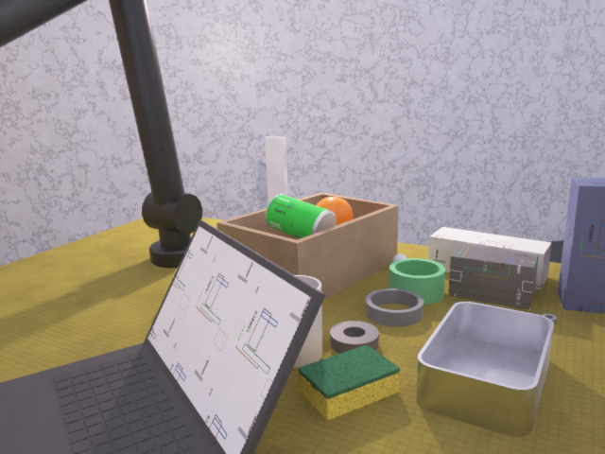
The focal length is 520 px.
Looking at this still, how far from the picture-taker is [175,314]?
2.307ft

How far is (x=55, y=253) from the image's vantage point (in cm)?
118.5

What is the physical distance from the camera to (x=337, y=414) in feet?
1.939

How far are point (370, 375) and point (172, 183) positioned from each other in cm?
60.6

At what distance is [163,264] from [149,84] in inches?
14.04

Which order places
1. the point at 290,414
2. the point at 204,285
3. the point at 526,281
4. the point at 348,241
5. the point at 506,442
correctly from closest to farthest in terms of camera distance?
the point at 506,442
the point at 290,414
the point at 204,285
the point at 526,281
the point at 348,241

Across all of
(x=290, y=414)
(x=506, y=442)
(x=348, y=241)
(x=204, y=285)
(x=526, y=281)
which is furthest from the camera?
(x=348, y=241)

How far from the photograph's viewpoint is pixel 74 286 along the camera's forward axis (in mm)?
992

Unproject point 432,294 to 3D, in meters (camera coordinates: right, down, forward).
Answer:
(0.218, 0.113, 0.869)

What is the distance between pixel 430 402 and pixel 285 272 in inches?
9.07

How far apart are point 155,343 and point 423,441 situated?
14.83 inches

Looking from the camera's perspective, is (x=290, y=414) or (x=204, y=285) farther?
(x=204, y=285)

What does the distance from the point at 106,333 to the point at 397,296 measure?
471 mm

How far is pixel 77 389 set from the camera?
0.638 meters

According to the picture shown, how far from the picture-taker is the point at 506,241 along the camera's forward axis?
962 millimetres

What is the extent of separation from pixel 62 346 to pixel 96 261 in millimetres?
379

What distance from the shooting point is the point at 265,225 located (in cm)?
103.1

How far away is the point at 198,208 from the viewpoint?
1.092m

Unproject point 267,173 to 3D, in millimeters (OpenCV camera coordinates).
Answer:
(-187, -290, 2818)

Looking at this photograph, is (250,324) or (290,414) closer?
(250,324)

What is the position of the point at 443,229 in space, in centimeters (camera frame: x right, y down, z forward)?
(28.5, 0.5, 104.6)

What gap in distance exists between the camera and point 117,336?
79.4 cm

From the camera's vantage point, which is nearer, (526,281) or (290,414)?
(290,414)
